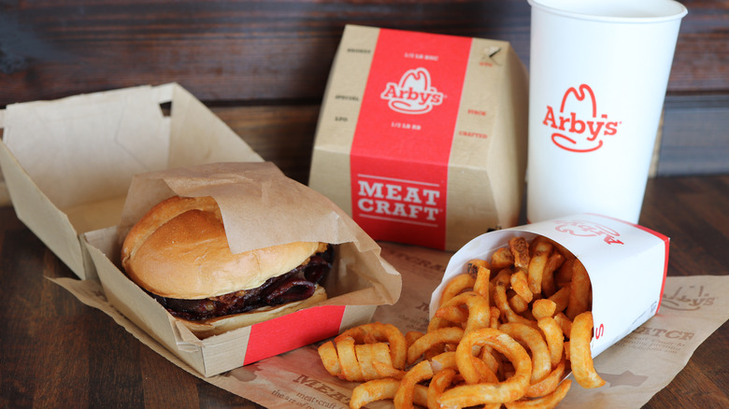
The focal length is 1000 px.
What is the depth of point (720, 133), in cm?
66.8
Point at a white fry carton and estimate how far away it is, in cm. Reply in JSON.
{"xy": [604, 260], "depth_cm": 44.9}
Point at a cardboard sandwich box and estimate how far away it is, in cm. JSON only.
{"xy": [422, 135], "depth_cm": 54.5}
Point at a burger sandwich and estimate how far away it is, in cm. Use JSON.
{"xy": [217, 273], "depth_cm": 45.8}
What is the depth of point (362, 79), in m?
0.57
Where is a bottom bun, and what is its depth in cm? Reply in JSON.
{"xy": [250, 317], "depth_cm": 46.6}
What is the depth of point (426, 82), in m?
0.56
